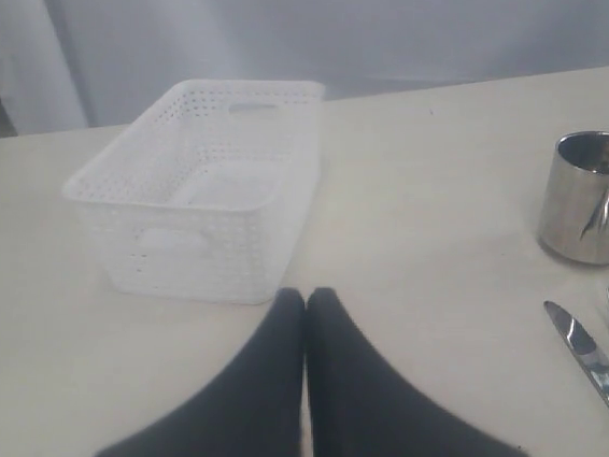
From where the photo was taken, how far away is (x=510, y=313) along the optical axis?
363mm

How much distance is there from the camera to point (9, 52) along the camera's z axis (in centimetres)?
72.4

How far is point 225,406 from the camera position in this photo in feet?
0.23

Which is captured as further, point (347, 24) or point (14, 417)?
point (347, 24)

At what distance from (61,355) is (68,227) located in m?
0.16

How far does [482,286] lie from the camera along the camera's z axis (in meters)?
0.39

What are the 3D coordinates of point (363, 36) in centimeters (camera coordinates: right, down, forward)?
(8.4, -27.7, 74.6)

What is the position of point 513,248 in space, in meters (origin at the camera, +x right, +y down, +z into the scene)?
(0.163, 0.016, 0.416)

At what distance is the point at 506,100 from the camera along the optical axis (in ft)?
2.09

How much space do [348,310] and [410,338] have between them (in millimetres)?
49

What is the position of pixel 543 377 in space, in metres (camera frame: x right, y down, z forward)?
(0.140, 0.087, 0.318)

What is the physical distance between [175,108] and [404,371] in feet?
1.09

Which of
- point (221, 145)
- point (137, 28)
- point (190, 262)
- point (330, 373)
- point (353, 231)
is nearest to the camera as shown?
point (330, 373)

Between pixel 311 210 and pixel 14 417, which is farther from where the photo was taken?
pixel 311 210

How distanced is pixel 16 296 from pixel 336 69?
1.731 ft

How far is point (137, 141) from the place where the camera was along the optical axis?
44.8 cm

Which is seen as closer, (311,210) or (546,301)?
(546,301)

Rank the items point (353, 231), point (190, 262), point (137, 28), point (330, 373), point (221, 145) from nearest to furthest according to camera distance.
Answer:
point (330, 373), point (190, 262), point (353, 231), point (221, 145), point (137, 28)

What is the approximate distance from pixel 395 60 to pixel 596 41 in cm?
30.2

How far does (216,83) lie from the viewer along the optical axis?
51.9 centimetres

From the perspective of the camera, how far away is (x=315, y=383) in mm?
89

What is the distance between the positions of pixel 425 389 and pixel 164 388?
0.16 meters

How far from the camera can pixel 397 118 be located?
62.2cm
